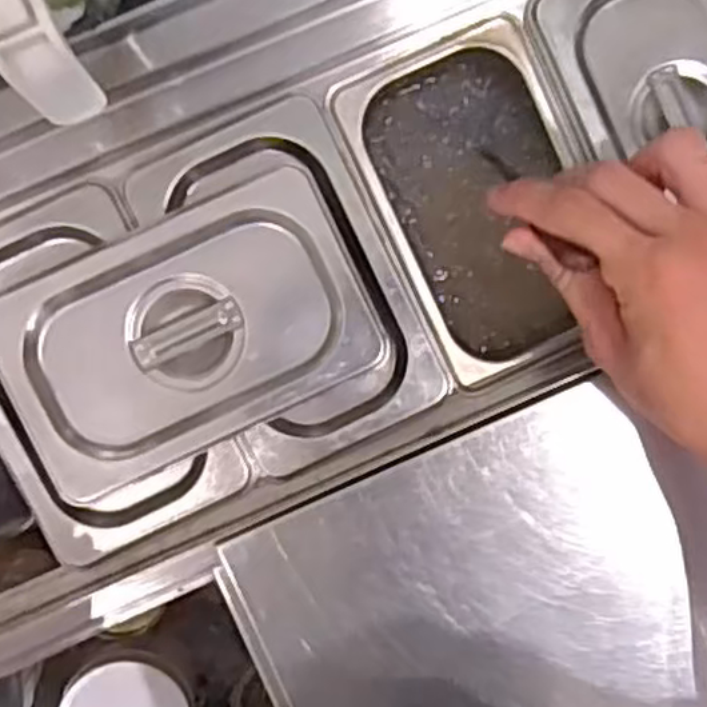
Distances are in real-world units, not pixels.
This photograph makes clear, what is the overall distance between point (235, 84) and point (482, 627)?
0.944 ft

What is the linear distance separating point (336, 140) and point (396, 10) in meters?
0.068

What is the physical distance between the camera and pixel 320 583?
1.427 ft

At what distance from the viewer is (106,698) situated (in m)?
0.619

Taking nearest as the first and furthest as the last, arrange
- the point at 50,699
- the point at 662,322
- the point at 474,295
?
1. the point at 662,322
2. the point at 474,295
3. the point at 50,699

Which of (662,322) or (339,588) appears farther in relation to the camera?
(339,588)

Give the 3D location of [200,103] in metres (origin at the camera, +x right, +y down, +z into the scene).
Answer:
(-0.073, -0.120, 0.444)

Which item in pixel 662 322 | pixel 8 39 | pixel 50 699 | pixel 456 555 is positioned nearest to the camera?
pixel 8 39

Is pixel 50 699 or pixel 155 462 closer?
pixel 155 462

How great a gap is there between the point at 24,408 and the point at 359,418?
0.522 feet

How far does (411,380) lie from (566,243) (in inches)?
4.51

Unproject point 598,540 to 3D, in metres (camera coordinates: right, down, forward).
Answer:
(0.118, 0.090, 0.434)

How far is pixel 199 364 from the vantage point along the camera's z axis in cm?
44.7

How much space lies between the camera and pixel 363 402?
45.7cm

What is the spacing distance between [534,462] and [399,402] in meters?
0.074

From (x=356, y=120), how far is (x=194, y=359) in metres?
0.143

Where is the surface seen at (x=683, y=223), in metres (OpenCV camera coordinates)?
(0.132, -0.052, 0.361)

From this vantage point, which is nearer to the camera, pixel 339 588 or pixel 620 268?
pixel 620 268

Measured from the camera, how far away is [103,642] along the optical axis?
64.7 cm

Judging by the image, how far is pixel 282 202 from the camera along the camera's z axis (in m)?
0.438

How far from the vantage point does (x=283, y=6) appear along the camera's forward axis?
0.432m

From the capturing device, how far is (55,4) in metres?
0.368

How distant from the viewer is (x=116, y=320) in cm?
44.5
